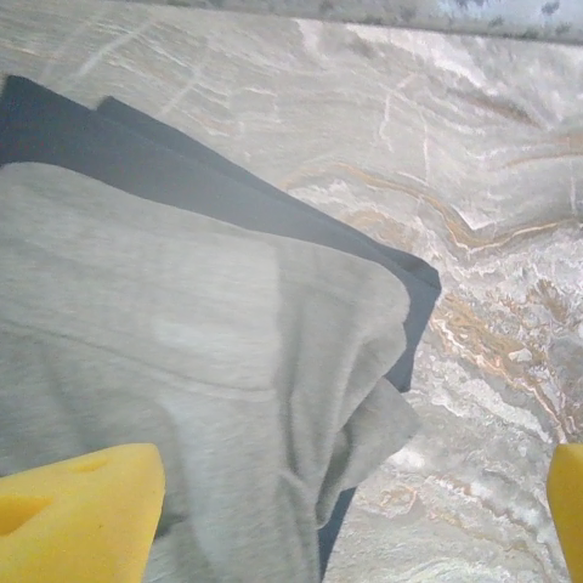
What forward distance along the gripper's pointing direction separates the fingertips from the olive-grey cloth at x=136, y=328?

2.9 inches

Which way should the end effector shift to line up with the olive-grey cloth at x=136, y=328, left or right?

left

